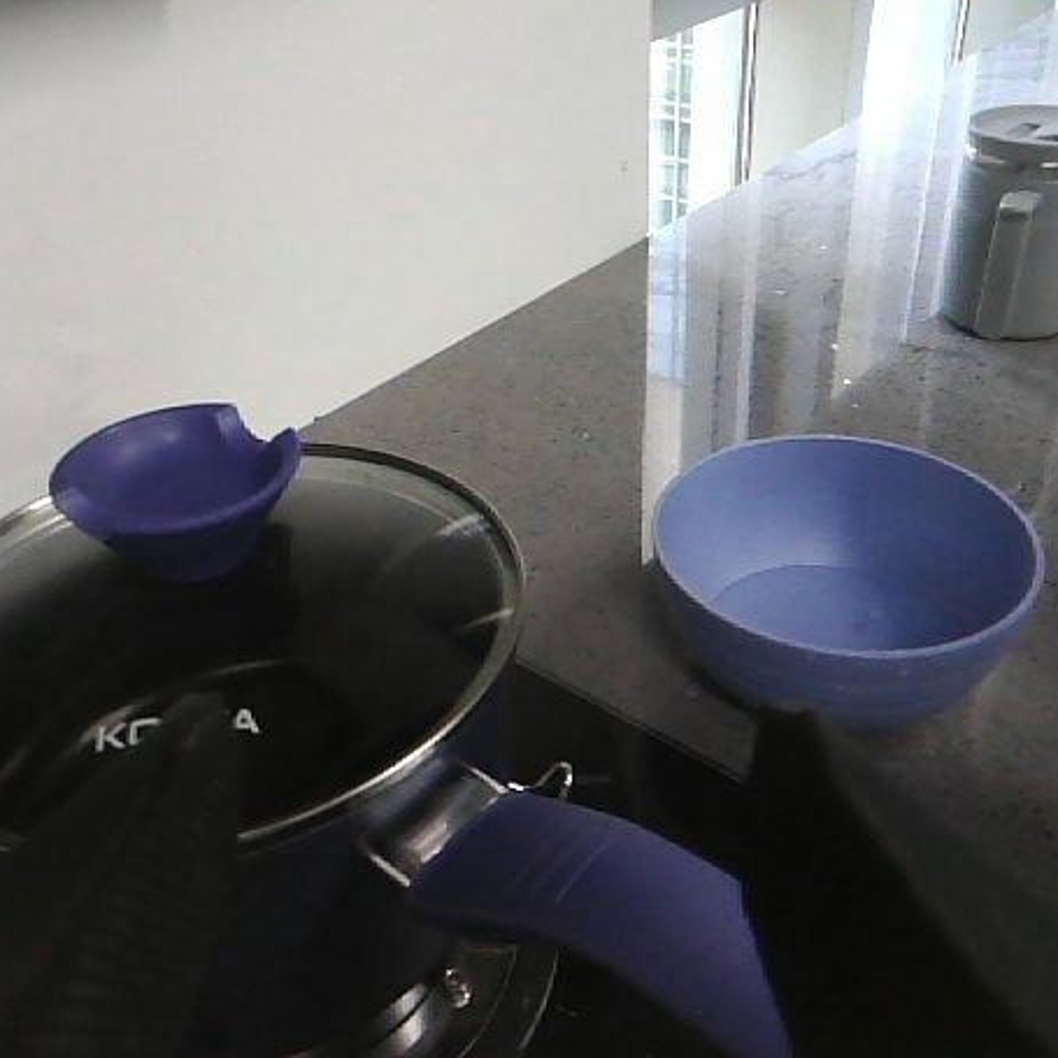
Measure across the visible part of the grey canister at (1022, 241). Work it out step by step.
Actual size: about 14.3 cm
Edge pixels: (1004, 339), (1049, 106)
Size in pixels = sqrt((1049 - 1004)^2 + (339 - 106)^2) = 237 px
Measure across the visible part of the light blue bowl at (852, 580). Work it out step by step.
Actual size: about 14.4 cm
Edge pixels: (655, 534), (1026, 620)
Size in pixels = sqrt((1026 - 655)^2 + (620 - 534)^2) = 381 px
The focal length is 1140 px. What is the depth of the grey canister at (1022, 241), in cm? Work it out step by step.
Distance from the camera = focal length * actual size / size in pixels = 1140 * 14.3 / 237 = 68.8 cm
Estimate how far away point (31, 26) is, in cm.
48.2
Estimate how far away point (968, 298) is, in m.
0.719
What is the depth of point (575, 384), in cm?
70.0
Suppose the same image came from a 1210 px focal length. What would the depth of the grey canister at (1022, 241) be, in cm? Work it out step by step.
Distance from the camera = focal length * actual size / size in pixels = 1210 * 14.3 / 237 = 73.0 cm
